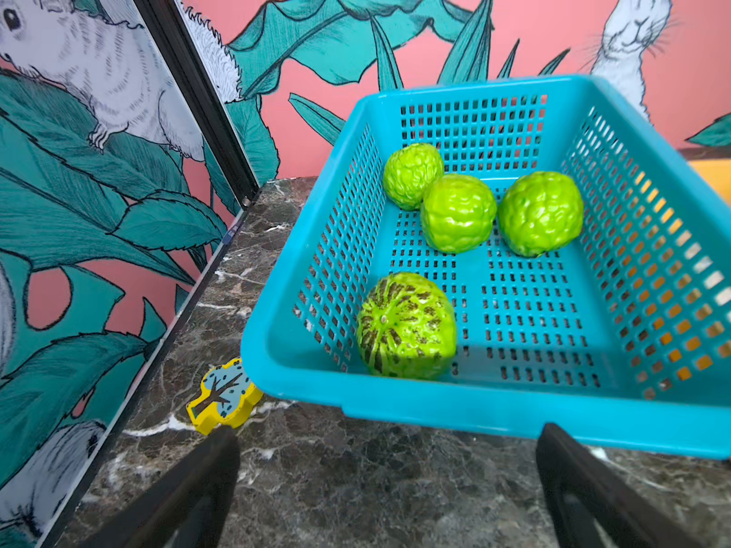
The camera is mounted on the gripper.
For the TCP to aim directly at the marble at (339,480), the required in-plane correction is 3.0 cm to the left and 12.1 cm down.
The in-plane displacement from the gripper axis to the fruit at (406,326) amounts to 1.4 cm to the right and 3.0 cm down.
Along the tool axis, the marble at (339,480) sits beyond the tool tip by 5.9 cm.
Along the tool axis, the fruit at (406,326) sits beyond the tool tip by 9.3 cm.
